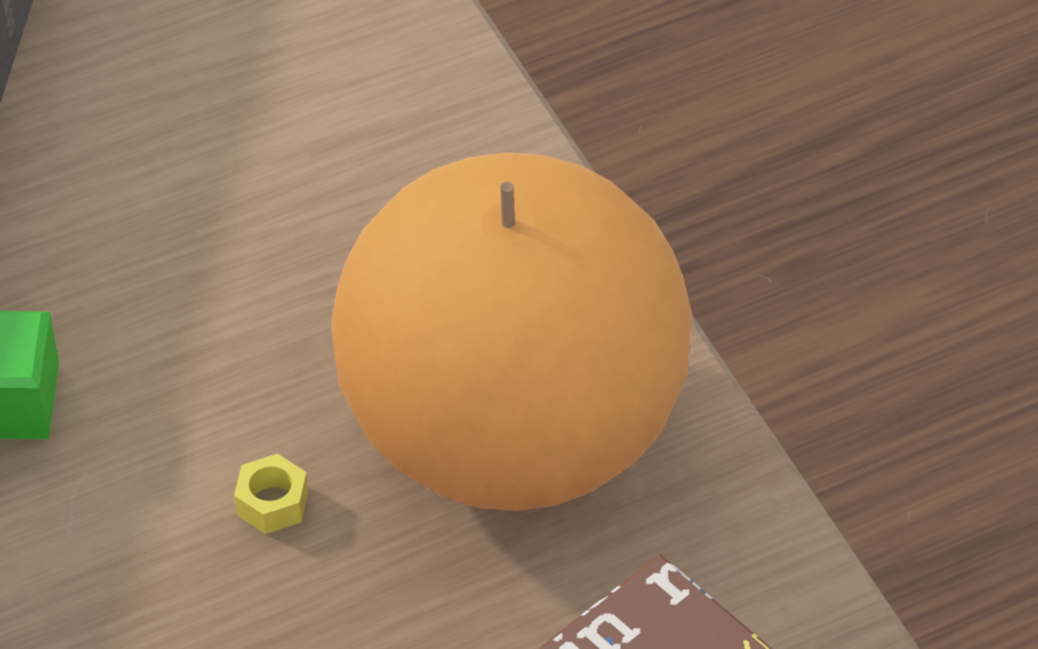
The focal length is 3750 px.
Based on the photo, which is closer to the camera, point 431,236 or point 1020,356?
point 431,236

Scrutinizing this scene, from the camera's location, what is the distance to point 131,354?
2.485 feet

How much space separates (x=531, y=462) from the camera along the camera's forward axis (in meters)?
0.694

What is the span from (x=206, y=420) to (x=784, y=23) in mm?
1029

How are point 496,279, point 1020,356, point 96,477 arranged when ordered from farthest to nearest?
point 1020,356
point 96,477
point 496,279

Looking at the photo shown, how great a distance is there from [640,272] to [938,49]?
1057 millimetres

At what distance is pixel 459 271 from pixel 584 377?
0.030m

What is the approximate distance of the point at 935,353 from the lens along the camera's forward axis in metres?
1.620

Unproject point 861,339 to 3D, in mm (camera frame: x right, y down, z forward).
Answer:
(149, 7, 1626)

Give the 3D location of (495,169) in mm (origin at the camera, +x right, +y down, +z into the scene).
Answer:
(-4, -29, 706)

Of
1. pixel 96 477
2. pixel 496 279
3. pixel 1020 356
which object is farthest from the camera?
pixel 1020 356

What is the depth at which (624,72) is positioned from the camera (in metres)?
1.728

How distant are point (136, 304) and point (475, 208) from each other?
0.100 meters

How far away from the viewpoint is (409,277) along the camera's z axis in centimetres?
69.3

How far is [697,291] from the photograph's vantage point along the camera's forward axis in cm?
164.5

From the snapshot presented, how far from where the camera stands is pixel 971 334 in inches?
64.03

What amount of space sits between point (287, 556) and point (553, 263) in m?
0.084

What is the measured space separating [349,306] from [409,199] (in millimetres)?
23

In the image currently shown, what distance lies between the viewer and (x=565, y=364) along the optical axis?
2.252ft

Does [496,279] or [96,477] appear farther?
[96,477]

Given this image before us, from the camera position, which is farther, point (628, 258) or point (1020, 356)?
point (1020, 356)

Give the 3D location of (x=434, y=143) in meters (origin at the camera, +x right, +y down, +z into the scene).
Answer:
(-0.018, -0.038, 0.792)

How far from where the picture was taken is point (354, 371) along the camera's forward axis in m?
0.703
